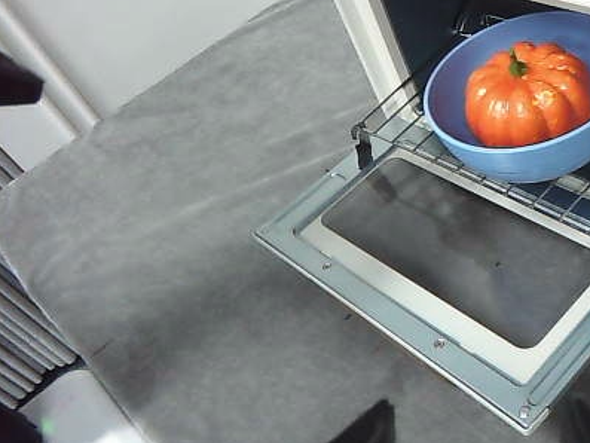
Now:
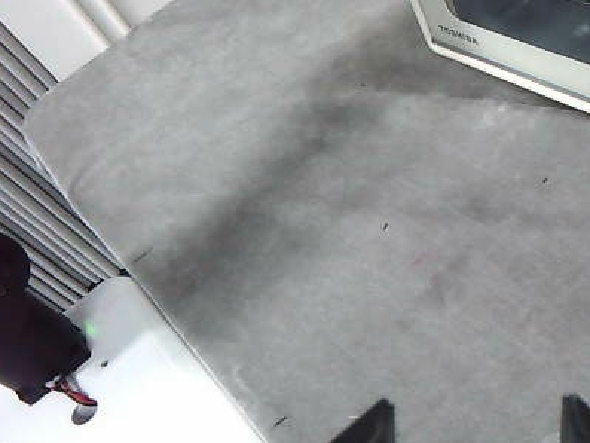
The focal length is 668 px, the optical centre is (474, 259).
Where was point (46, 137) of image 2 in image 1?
[8, 228]
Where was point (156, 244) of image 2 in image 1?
[117, 336]
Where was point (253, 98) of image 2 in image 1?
[218, 188]
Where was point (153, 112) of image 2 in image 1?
[118, 202]
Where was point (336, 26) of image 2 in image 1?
[300, 117]
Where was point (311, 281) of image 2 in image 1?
[272, 372]
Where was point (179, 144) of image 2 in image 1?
[142, 235]
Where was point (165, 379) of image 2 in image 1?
out of view
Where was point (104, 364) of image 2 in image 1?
out of view
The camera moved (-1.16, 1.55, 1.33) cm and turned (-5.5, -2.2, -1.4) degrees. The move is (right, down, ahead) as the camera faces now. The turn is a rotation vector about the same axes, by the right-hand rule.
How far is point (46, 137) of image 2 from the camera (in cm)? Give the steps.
Same point in image 1: (8, 228)
Lens distortion: small
Without the rotation = (8, 228) rotated by (5.5, 2.2, 1.4) degrees = (43, 154)
Shift in y = 154 - 137 = 17 px
Pixels from centre = 154 - 259 = -105 px
Depth = (focal length * move down - pixels from centre * move ahead) / shift = (668 * 1.55 - (-105) * 1.33) / 17 = (1035.4 - (-139.65)) / 17 = 1175.05 / 17 = 69.1 cm
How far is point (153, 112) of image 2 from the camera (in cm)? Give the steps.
Same point in image 1: (118, 202)
Lens distortion: small
Without the rotation = (118, 202) rotated by (5.5, 2.2, 1.4) degrees = (148, 130)
Shift in y = 130 - 112 = 18 px
Pixels from centre = 130 - 259 = -129 px
Depth = (focal length * move down - pixels from centre * move ahead) / shift = (668 * 1.55 - (-129) * 1.33) / 18 = (1035.4 - (-171.57)) / 18 = 1206.97 / 18 = 67.1 cm
